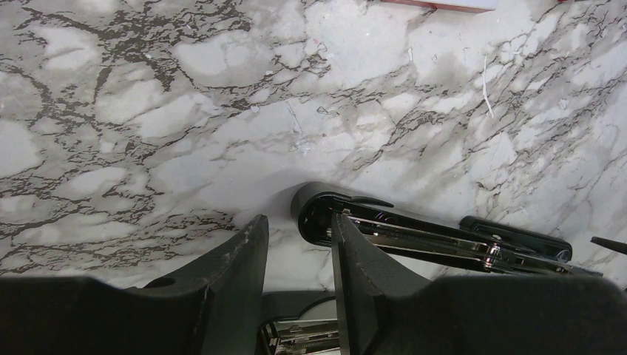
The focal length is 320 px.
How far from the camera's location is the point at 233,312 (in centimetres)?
7.5

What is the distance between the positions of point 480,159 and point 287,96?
144 millimetres

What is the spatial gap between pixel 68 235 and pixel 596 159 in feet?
1.242

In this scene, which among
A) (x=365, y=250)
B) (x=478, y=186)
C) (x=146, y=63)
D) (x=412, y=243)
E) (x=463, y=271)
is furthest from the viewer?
(x=463, y=271)

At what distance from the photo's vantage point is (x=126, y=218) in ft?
0.464

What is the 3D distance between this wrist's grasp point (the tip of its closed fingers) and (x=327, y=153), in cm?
4.2

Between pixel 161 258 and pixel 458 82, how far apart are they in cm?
19.1

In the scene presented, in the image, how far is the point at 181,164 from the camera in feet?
0.472

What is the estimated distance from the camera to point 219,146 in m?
0.148

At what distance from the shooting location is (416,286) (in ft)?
0.231

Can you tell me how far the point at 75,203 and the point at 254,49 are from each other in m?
0.100

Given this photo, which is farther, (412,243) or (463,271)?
(463,271)

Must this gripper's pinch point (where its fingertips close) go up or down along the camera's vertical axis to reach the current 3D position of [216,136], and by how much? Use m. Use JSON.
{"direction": "up", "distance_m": 0.039}

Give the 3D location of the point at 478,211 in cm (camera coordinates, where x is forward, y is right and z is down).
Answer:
(23.4, 11.9, 2.3)

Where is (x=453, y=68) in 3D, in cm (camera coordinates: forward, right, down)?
(18.7, 8.0, -6.6)

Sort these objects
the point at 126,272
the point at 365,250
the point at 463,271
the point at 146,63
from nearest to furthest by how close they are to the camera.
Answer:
the point at 365,250 → the point at 146,63 → the point at 126,272 → the point at 463,271

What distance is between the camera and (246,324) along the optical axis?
91 mm

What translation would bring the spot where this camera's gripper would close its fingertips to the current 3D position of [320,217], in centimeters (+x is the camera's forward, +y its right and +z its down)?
(0.8, 0.9, -0.1)

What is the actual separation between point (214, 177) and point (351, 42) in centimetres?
9.4

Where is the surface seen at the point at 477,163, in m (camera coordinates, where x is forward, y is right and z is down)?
(0.219, 0.110, -0.012)

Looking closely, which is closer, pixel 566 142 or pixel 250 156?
pixel 250 156

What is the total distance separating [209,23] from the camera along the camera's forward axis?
5.18 inches

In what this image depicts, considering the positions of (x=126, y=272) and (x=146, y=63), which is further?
(x=126, y=272)

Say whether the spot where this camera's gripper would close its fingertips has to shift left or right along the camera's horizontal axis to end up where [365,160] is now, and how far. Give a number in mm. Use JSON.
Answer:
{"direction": "right", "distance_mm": 35}

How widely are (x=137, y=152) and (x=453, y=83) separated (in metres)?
0.174

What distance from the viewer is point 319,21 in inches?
5.85

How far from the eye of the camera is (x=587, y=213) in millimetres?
297
